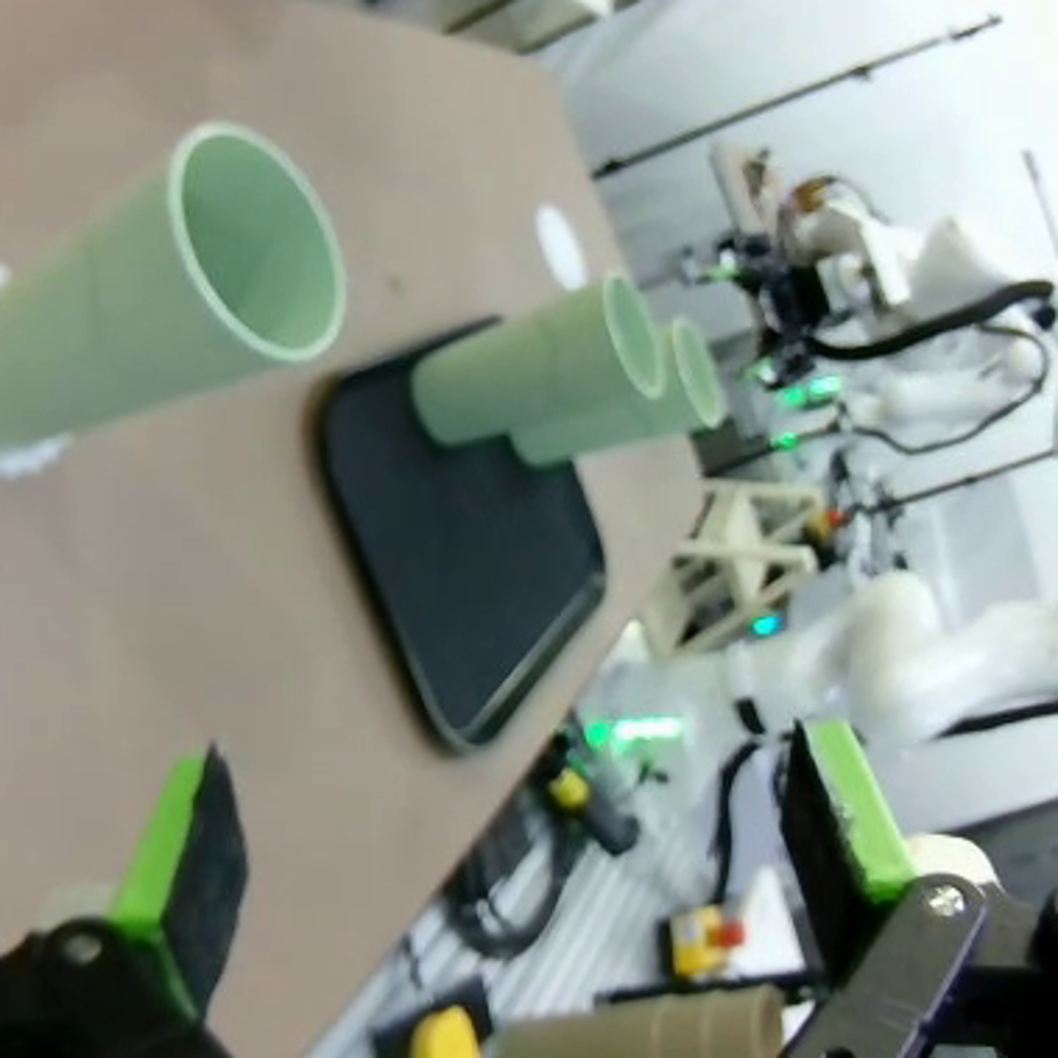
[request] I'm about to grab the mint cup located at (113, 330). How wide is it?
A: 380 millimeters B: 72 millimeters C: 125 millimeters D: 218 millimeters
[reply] B: 72 millimeters
